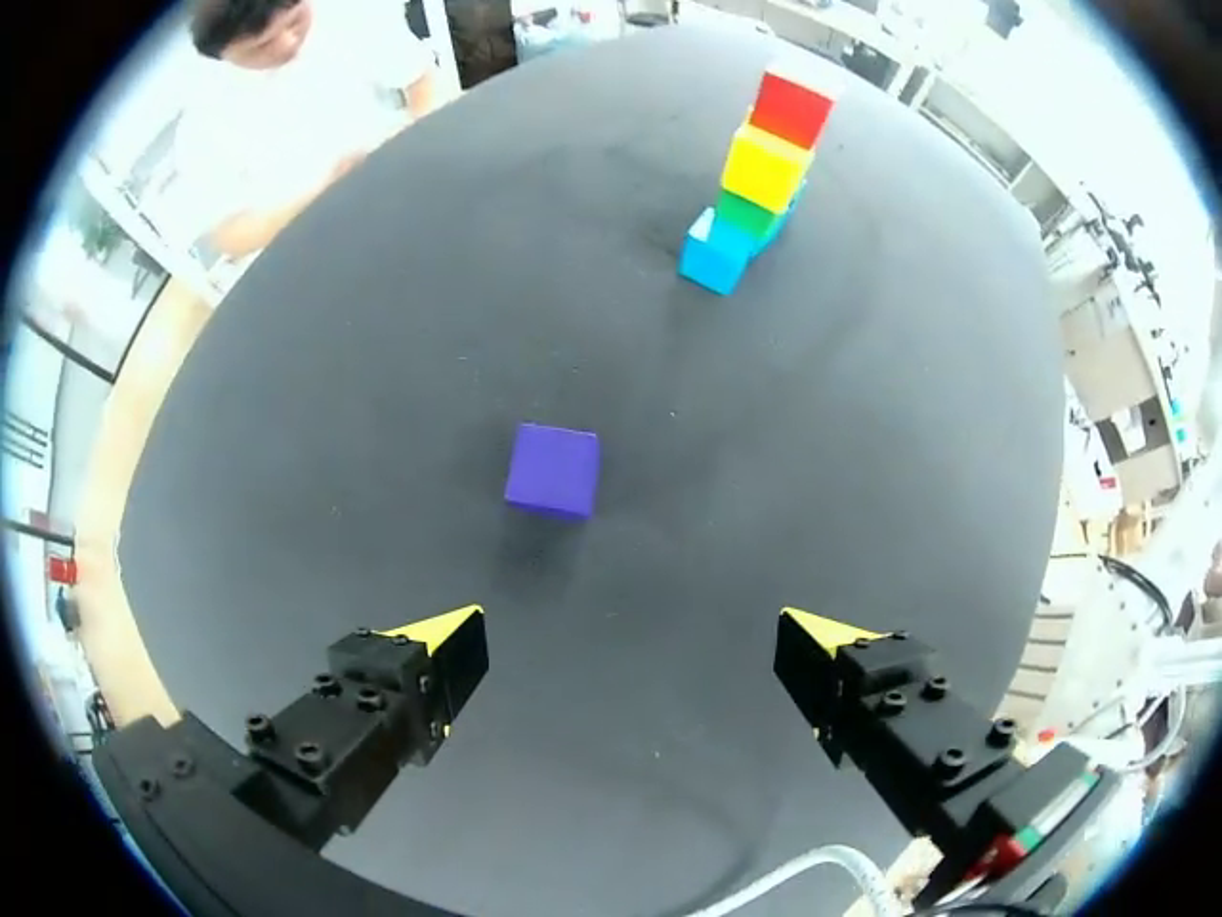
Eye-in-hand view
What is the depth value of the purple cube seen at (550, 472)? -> 14.2 cm.
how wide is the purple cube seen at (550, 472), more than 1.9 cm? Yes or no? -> Yes.
